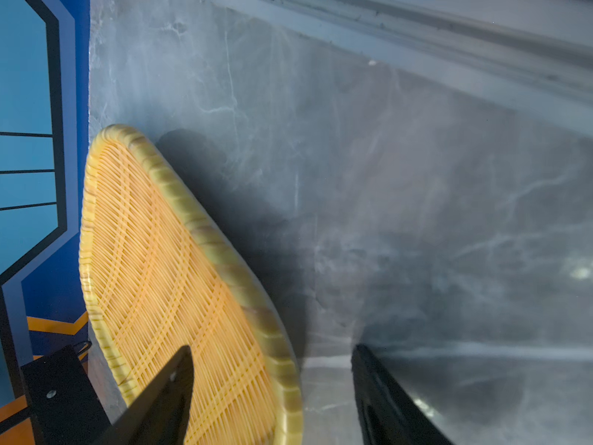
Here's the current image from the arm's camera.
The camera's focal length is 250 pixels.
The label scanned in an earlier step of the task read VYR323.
What's the camera depth reading for the yellow woven tray at x=164, y=270, in m? Answer in JSON.
Answer:
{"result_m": 0.162}
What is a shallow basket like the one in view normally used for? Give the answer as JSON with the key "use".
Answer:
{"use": "holding, draining or serving food and other small items"}
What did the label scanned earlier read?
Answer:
The label scanned earlier read VYR323.
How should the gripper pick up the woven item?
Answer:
Grip the rim gently.
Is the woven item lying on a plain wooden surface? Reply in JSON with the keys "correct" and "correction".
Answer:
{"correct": false, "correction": "The surface is grey with pale marble-like veins, not plain wood."}
